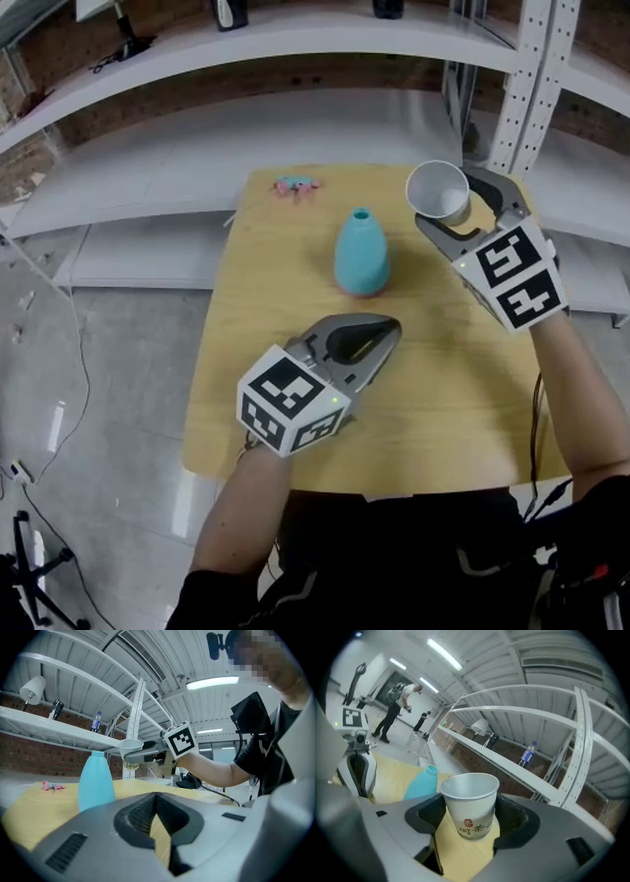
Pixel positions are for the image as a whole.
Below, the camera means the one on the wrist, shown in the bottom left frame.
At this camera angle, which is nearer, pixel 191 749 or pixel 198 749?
pixel 191 749

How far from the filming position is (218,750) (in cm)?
408.7

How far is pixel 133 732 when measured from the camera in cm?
64.1

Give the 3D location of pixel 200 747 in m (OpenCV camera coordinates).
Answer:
(2.999, -0.545, 4.723)

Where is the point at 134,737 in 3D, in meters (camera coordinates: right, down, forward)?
(-0.207, -0.170, 0.649)

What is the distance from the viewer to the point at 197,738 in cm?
471.9

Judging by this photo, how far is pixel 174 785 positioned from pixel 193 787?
0.70 m

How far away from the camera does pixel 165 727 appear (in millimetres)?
2842

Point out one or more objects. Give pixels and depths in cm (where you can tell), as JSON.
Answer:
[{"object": "cup", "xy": [130, 746]}, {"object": "turquoise bottle-shaped container", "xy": [96, 782], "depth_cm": 10.4}]

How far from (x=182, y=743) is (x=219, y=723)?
3.82 m

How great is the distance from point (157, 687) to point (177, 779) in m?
2.46

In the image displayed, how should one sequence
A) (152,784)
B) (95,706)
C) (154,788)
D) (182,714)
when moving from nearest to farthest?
(154,788)
(152,784)
(95,706)
(182,714)

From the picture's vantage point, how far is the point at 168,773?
22.9cm

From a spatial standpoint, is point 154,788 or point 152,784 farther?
point 152,784

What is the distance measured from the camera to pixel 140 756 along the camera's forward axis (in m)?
0.18

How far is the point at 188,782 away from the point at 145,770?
106.7 cm

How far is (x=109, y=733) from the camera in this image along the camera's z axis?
0.97 meters

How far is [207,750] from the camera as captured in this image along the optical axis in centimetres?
444.9
